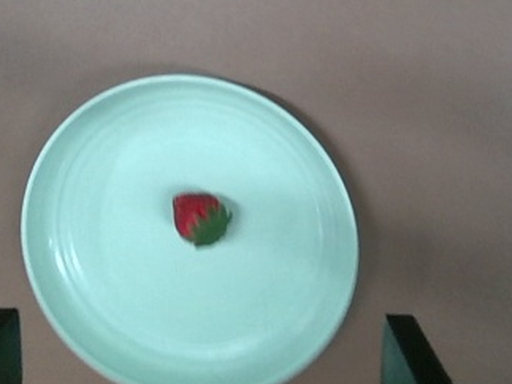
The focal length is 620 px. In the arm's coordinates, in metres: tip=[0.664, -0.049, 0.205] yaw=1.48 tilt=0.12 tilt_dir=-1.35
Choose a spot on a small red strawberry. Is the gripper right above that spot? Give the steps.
Small red strawberry: at (202, 219)
Where the gripper would land: (264, 179)
Offset right in the picture ≈ -0.034 m
Offset up in the picture ≈ -0.017 m
Picture right, in the arm's axes = (cos(yaw), sin(yaw)) = (cos(1.48), sin(1.48)) = (0.091, 0.996)
Picture up, in the arm's axes = (-sin(yaw), cos(yaw)) = (-0.996, 0.091)
Move = offset right × picture right + offset up × picture up = -0.034 × (0.091, 0.996) + (-0.017) × (-0.996, 0.091) = (0.014, -0.035) m
New position = tip + move = (0.664, -0.049) + (0.014, -0.035) = (0.678, -0.084) m
Distance to move = √(0.014² + (-0.035)²) = 0.038 m
Lined up (within 0.02 m)? 0.038 ≥ 0.02, so no
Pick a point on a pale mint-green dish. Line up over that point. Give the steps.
Pale mint-green dish: at (181, 322)
Where the gripper would land: (264, 179)
Offset right in the picture ≈ -0.054 m
Offset up in the picture ≈ -0.093 m
Picture right, in the arm's axes = (cos(yaw), sin(yaw)) = (cos(1.48), sin(1.48)) = (0.091, 0.996)
Picture up, in the arm's axes = (-sin(yaw), cos(yaw)) = (-0.996, 0.091)
Move = offset right × picture right + offset up × picture up = -0.054 × (0.091, 0.996) + (-0.093) × (-0.996, 0.091) = (0.088, -0.062) m
New position = tip + move = (0.664, -0.049) + (0.088, -0.062) = (0.752, -0.111) m
Distance to move = √(0.088² + (-0.062)²) = 0.108 m
Lined up before the move (within 0.02 m)? 0.108 ≥ 0.02, so no
